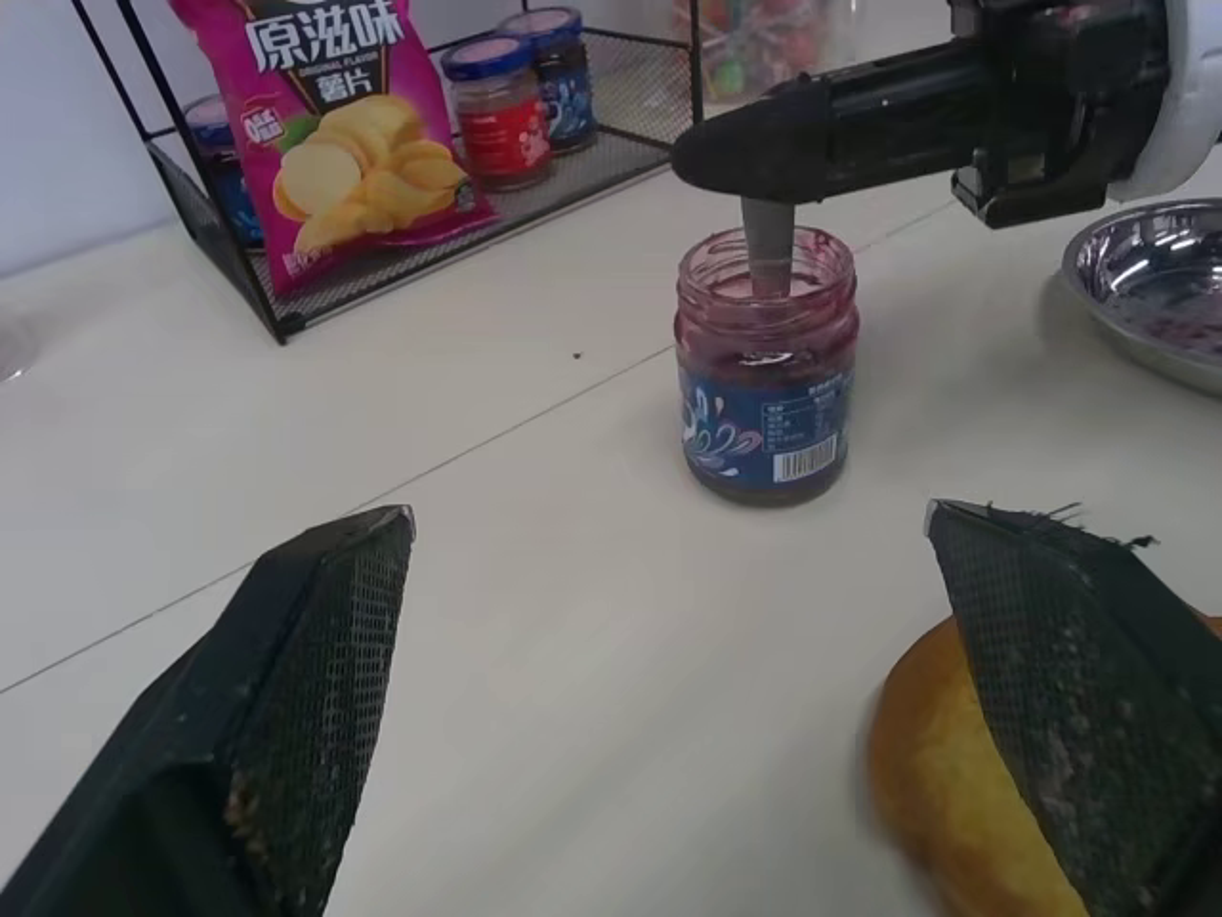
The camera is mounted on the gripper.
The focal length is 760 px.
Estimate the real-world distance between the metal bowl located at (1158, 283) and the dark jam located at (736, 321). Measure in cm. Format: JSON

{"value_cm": 22.5}

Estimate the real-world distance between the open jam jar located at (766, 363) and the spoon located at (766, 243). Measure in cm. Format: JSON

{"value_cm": 3.8}

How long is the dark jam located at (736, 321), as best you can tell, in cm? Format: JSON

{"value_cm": 8.1}

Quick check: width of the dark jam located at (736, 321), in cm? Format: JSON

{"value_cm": 5.3}

